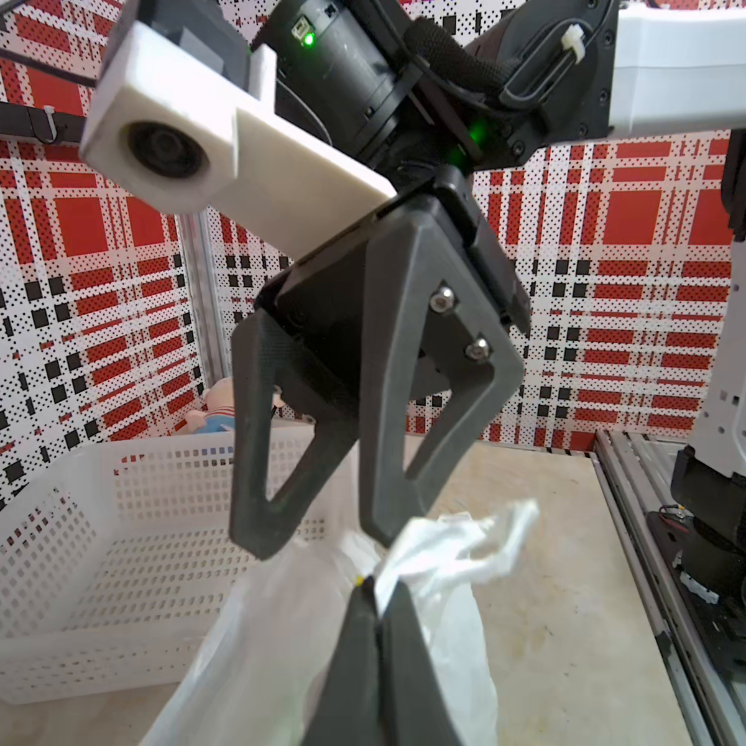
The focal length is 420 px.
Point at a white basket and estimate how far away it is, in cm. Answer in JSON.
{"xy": [78, 599], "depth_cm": 43.5}
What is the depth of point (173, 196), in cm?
11.9
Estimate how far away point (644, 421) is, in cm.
70.7
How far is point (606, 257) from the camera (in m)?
0.638
